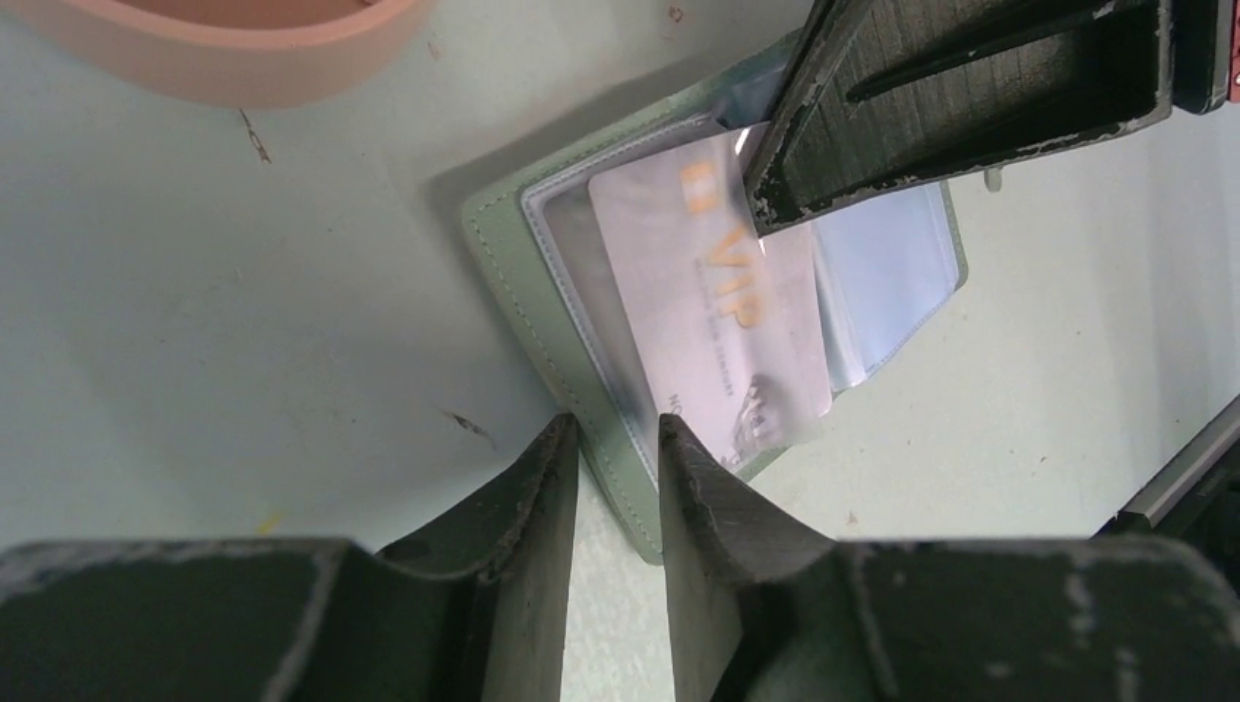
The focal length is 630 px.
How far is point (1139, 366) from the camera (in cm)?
30.5
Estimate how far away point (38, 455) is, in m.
0.105
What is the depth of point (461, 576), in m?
0.043
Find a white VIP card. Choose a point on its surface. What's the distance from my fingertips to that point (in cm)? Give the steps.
Where the fingertips would meet: pixel (616, 428), depth ~ 14.9 cm
White VIP card: pixel (699, 293), depth ~ 15.6 cm
Ahead = object depth - fingertip depth = 15.6 - 14.9 = 0.7 cm
Right of the fingertips ~ 2.0 cm
Down from the fingertips ~ -3.3 cm
Straight-line distance = sqrt(ahead**2 + right**2 + down**2) = sqrt(0.7**2 + 2.0**2 + (-3.3)**2) = 3.9 cm
